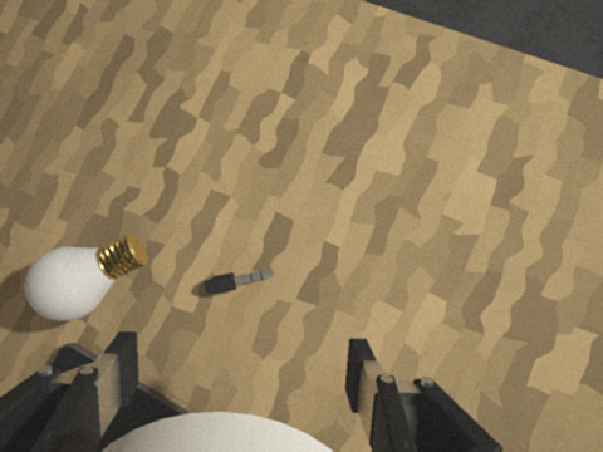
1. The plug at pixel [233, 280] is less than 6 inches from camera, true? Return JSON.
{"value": false}
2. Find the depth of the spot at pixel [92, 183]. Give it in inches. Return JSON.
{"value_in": 12.8}
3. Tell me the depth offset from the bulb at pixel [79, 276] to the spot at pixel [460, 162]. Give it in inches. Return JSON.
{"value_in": 1.7}
